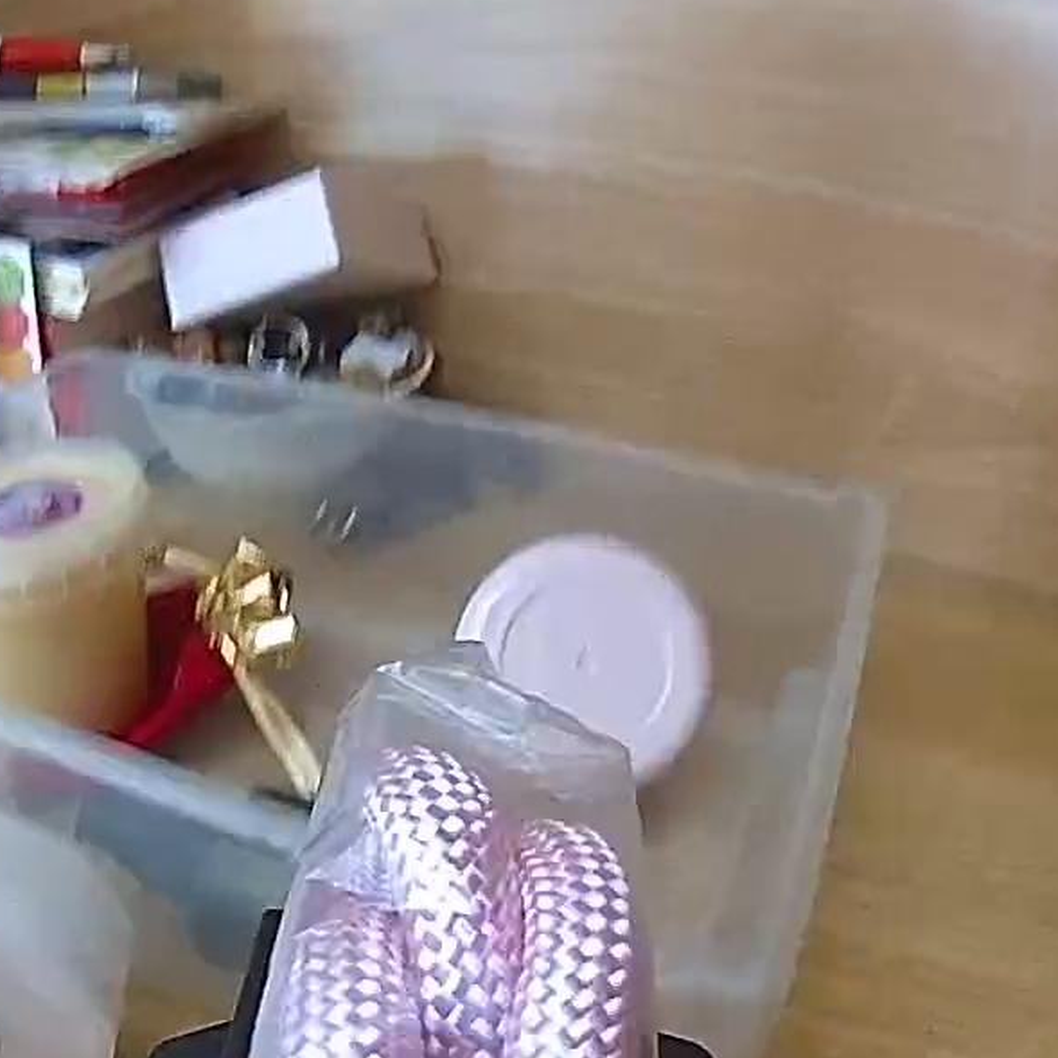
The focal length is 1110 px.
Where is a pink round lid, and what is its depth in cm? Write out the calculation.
Position in the image: (590, 622)
Endpoints: (504, 560), (703, 712)
Size in the image = sqrt((703 - 504)**2 + (712 - 560)**2) = 250 px
Actual size ~ 5.8 cm
Distance from the camera = focal length * actual size / size in the image = 1110 * 5.8 / 250 = 25.8 cm
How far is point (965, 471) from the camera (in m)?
0.358
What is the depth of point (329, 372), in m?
0.368
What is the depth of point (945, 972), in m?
0.237
